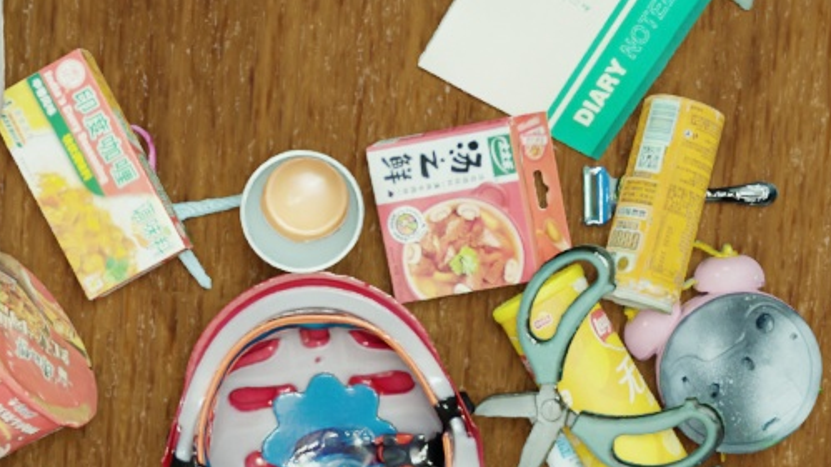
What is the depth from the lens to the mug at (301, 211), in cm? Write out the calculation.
Opposite edges: (238, 210), (365, 210)
Real span across the line of sight ≈ 8.5 cm
Span in the image = 365 - 238 = 127 px
Focal length ≈ 1530 px
Distance = focal length · real span / span in the image = 1530 · 8.5 / 127 = 102.4 cm
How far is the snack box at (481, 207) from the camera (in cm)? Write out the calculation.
Opposite edges: (380, 229), (563, 193)
Real span across the line of sight ≈ 13.1 cm
Span in the image = √((563 - 380)² + (229 - 193)²) = 187 px
Distance = focal length · real span / span in the image = 1530 · 13.1 / 187 = 107.2 cm
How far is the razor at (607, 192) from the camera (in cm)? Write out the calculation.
Opposite edges: (582, 194), (778, 194)
Real span across the line of sight ≈ 14.2 cm
Span in the image = 778 - 582 = 196 px
Distance = focal length · real span / span in the image = 1530 · 14.2 / 196 = 110.8 cm
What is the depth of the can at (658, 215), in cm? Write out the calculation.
Opposite edges: (684, 97), (633, 308)
Real span across the line of sight ≈ 15.1 cm
Span in the image = √((684 - 633)² + (308 - 97)²) = 217 px
Distance = focal length · real span / span in the image = 1530 · 15.1 / 217 = 106.5 cm
